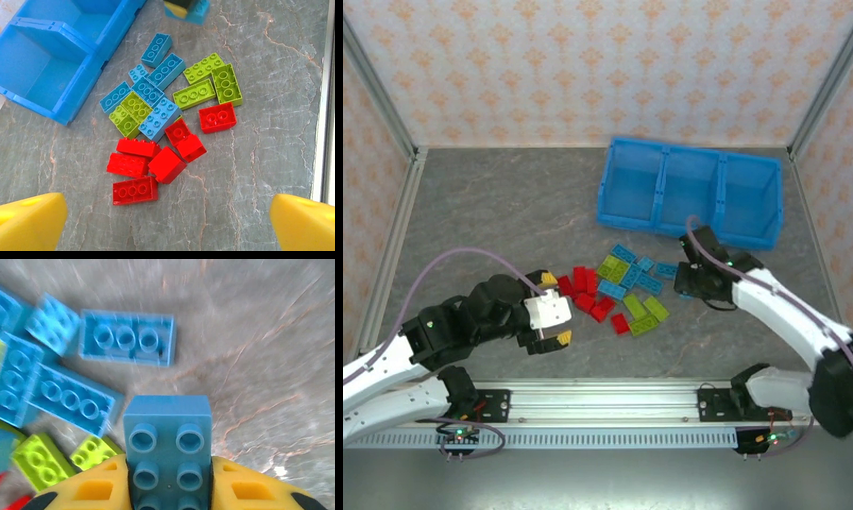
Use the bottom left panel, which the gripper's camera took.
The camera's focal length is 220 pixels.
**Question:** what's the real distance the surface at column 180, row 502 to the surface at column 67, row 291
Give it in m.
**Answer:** 0.177

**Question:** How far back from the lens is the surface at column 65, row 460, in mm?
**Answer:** 184

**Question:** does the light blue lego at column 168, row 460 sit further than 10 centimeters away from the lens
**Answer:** no

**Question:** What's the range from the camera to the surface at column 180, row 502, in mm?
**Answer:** 81

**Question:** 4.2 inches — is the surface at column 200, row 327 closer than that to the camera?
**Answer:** no

